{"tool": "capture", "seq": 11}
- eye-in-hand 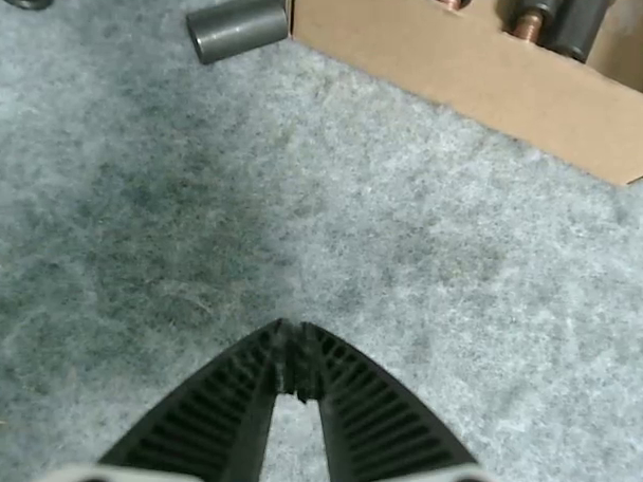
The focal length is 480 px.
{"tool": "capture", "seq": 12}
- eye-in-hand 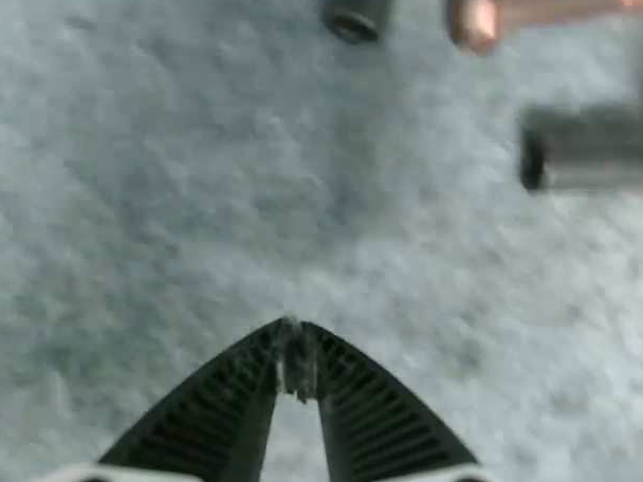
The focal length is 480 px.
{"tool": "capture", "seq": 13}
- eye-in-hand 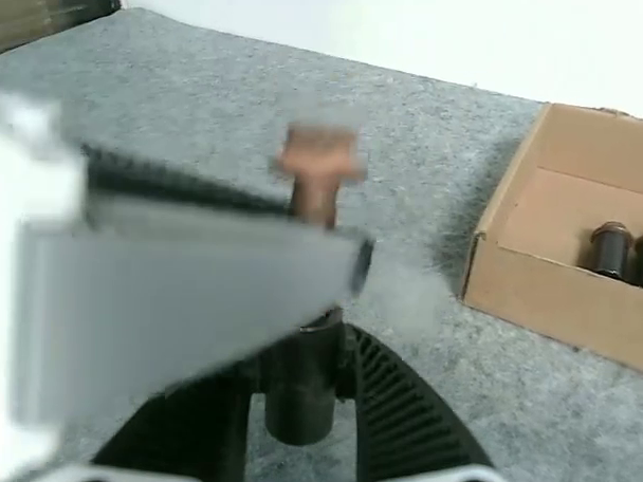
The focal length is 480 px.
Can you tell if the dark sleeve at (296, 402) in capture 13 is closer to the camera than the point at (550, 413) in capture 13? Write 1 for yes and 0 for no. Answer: 1
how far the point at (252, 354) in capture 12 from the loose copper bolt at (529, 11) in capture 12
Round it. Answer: about 0.12m
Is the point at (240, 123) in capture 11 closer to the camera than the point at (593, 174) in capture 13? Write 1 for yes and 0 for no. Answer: 1
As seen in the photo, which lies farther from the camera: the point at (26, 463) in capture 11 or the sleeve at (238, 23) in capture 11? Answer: the sleeve at (238, 23) in capture 11
